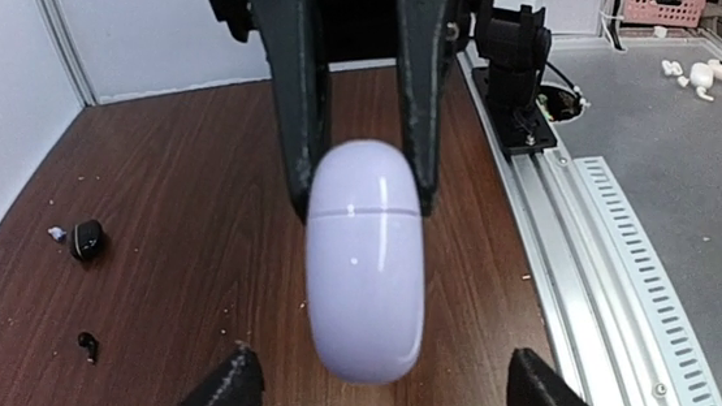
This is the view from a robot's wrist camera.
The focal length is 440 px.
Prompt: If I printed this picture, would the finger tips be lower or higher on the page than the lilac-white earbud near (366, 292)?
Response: Lower.

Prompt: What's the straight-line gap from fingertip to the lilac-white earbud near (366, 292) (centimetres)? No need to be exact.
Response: 4 cm.

